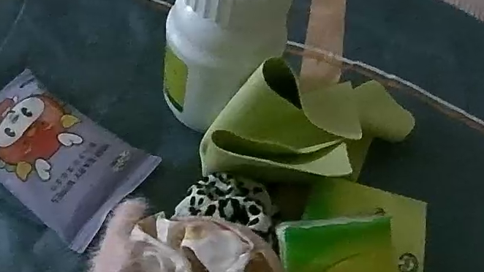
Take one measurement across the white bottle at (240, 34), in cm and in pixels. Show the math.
Physical size: about 5.5 cm
Opposite edges: (166, 23), (286, 42)
Size in pixels = sqrt((286 - 166)^2 + (42 - 23)^2) = 121 px
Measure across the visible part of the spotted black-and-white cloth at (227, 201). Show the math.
Physical size: about 3.9 cm
Opposite edges: (188, 191), (273, 213)
Size in pixels = sqrt((273 - 188)^2 + (213 - 191)^2) = 88 px
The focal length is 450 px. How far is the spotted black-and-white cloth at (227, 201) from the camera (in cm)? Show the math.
Depth = focal length * physical size / size in pixels = 450 * 3.9 / 88 = 19.9 cm
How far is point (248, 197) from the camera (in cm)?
18.6
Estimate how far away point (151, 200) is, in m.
0.213
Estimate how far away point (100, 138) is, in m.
0.218
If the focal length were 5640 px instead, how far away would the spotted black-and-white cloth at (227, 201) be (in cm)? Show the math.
Depth = focal length * physical size / size in pixels = 5640 * 3.9 / 88 = 250.0 cm
